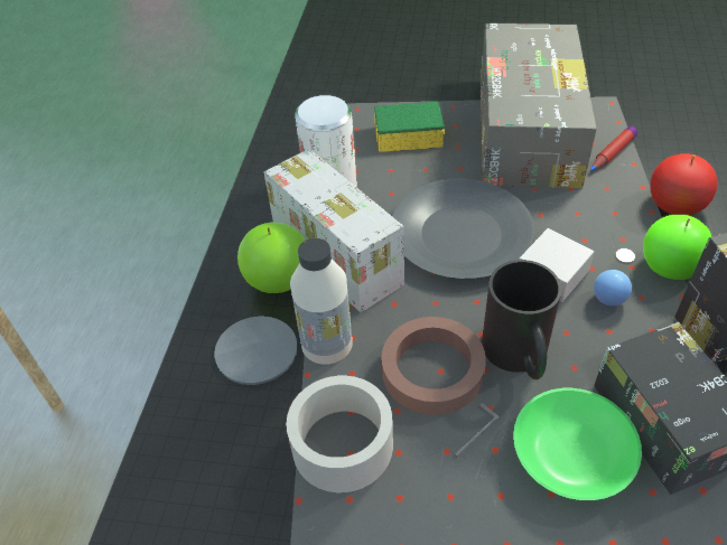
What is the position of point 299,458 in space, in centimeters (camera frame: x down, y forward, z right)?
(16.5, 65.5, -5.7)

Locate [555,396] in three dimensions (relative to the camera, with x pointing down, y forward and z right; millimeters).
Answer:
(120, 707, 186)

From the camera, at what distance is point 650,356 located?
2.223 ft

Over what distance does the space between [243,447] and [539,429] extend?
28.4 centimetres

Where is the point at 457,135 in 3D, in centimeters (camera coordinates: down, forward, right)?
(-18.9, 101.7, 13.0)

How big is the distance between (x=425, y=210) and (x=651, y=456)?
15.44 inches

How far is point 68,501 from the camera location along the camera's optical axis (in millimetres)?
1597

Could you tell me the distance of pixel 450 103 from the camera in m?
1.068

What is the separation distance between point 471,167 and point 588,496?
0.476 m

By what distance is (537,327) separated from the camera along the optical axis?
684 mm

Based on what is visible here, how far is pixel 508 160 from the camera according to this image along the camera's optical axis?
912 mm

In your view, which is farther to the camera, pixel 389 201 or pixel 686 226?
pixel 389 201

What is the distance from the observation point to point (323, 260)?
2.210 feet

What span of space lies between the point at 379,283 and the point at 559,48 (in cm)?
43.6

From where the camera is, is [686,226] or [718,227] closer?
[686,226]

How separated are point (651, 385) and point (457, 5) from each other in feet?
2.720

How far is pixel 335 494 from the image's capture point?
672 mm

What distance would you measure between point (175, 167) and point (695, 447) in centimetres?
199.2

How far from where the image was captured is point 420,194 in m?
0.918

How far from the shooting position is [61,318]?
1.945 m
